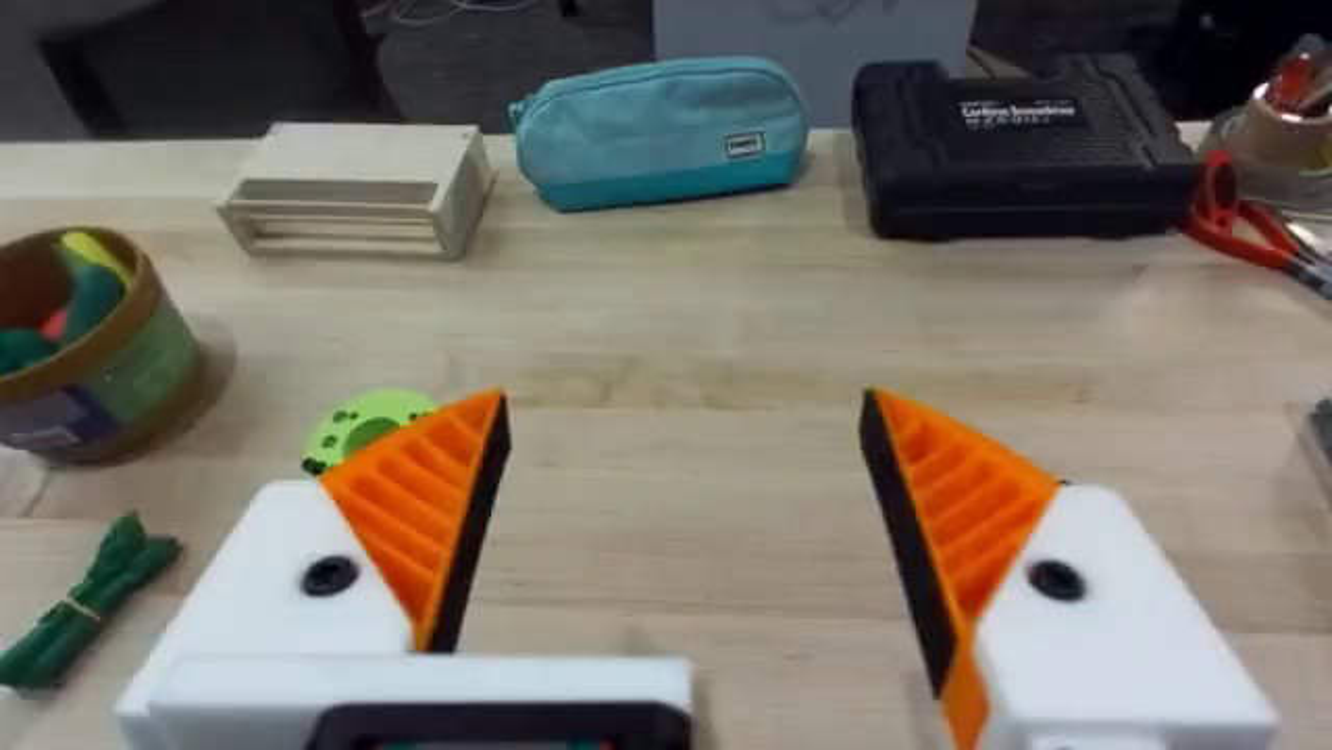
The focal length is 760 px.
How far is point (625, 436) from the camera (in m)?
0.490
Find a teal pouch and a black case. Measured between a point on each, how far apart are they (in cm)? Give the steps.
Teal pouch: at (681, 128), depth ≈ 60.2 cm
Black case: at (1002, 157), depth ≈ 54.9 cm
Offset in the image plane ≈ 23.4 cm
Depth offset = 60.2 - 54.9 = 5.3 cm
Total distance = √(offset in the image plane² + depth offset²) = √(23.4² + 5.3²) = 24.0 cm
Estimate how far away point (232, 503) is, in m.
0.477
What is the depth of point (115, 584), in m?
0.430
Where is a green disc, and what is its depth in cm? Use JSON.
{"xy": [377, 413], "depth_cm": 48.9}
